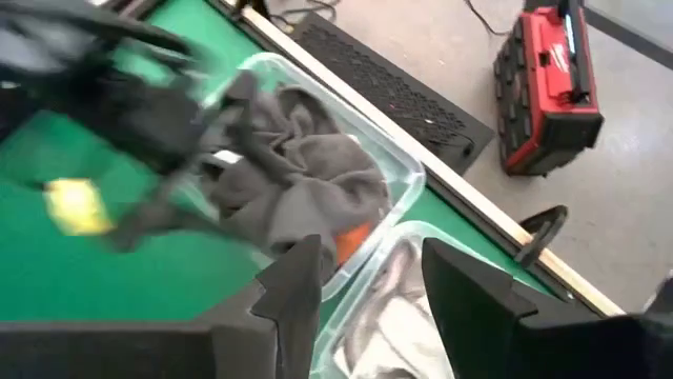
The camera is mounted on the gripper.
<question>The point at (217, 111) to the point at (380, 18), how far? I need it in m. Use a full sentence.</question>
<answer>From the point at (217, 111) to the point at (380, 18) it is 1.505 m.</answer>
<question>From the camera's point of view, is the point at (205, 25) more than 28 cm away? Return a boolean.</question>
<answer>true</answer>
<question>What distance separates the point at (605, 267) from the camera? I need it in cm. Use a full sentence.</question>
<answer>In this image, the depth of the point at (605, 267) is roughly 121.1 cm.</answer>
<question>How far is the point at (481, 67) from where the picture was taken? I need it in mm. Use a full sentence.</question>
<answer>The camera sees the point at (481, 67) at a depth of 1458 mm.</answer>
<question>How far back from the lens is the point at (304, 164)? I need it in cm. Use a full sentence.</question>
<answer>Looking through the camera, the point at (304, 164) is about 34.0 cm away.</answer>
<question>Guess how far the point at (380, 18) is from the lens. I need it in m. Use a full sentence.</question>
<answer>In camera coordinates, the point at (380, 18) has a depth of 1.564 m.</answer>
